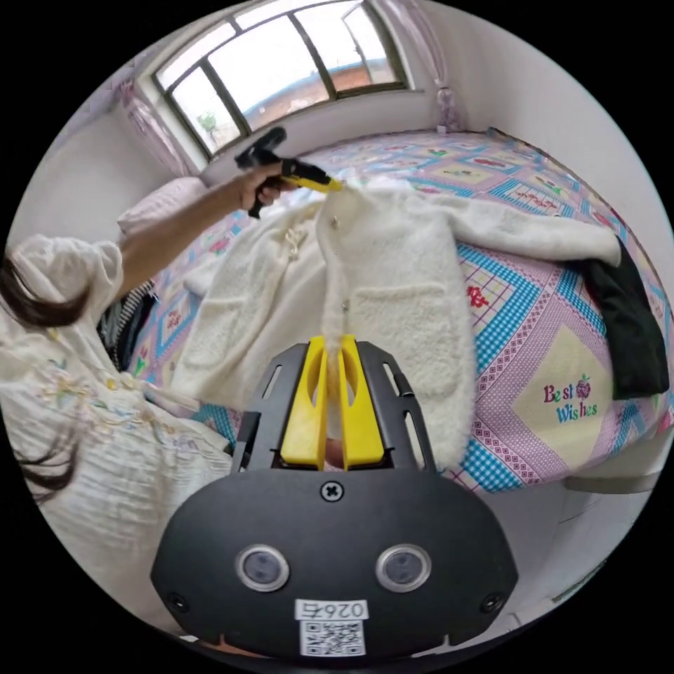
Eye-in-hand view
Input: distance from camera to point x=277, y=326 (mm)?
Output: 306mm from the camera.
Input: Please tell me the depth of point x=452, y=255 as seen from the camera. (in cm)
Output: Point x=452, y=255 sits about 26.5cm away.
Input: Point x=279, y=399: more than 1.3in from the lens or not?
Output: Yes.
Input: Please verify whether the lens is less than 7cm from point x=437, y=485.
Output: Yes.
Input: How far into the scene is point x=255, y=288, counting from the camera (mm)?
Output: It's roughly 386mm from the lens.
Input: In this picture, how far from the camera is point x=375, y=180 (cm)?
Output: Roughly 57.2cm from the viewpoint.
